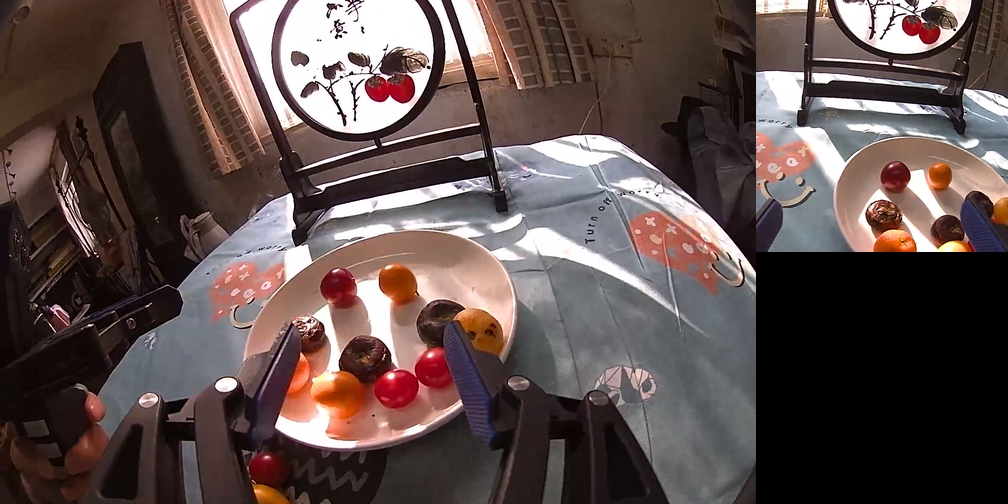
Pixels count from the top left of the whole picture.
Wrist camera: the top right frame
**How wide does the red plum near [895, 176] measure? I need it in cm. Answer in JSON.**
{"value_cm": 4.0}

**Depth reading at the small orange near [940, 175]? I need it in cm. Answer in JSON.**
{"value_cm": 30.0}

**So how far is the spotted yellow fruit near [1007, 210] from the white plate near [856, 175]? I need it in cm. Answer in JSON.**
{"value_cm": 20.9}

